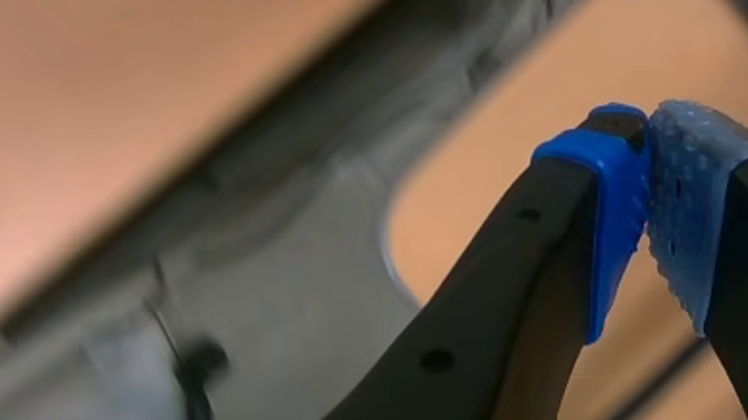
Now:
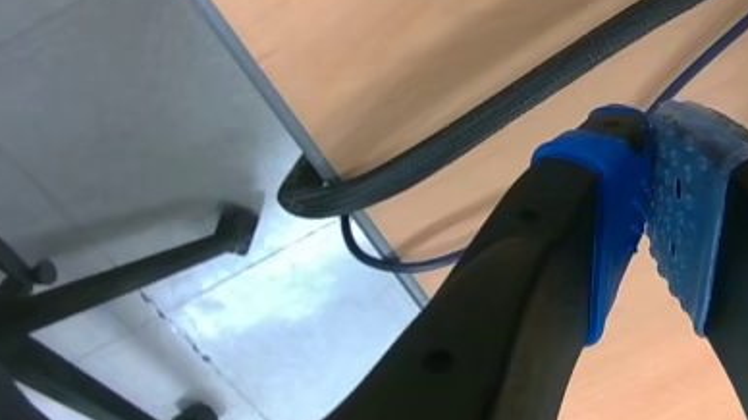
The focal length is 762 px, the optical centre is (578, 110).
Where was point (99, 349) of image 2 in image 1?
out of view
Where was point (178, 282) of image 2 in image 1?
out of view
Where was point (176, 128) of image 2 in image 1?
hidden
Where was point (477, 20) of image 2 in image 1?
[639, 293]
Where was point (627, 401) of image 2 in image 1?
out of view
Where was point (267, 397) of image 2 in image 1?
out of view
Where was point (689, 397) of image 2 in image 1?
out of view
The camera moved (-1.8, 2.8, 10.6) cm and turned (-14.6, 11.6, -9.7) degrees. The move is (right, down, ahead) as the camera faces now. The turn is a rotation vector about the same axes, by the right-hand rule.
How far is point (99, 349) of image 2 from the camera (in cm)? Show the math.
Match in image 1: out of view, so can't triangulate
Depth by eye ~ 124.0 cm
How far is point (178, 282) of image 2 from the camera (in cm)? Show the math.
Match in image 1: out of view, so can't triangulate
Depth by eye ~ 121.9 cm
